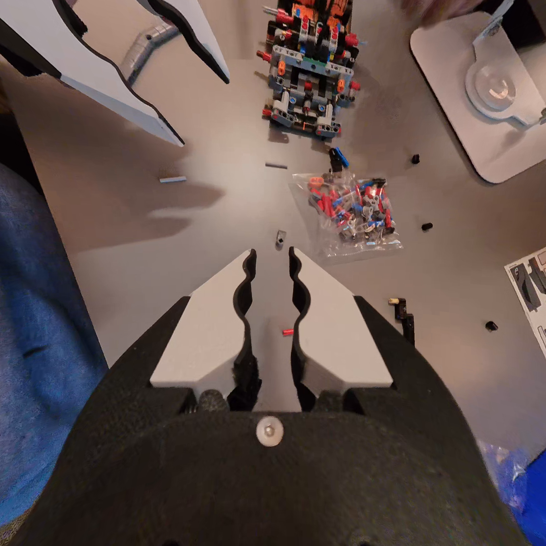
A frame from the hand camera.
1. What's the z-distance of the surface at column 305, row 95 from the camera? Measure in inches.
I'd estimate 9.3 inches.
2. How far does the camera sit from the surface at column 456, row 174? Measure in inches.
11.2 inches from the camera.
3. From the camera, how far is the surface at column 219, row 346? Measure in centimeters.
It's about 7.3 centimeters away.
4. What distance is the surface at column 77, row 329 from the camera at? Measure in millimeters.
The camera is 200 millimeters from the surface at column 77, row 329.
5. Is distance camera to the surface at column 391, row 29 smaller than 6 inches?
No.
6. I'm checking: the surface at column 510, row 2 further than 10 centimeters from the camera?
Yes.
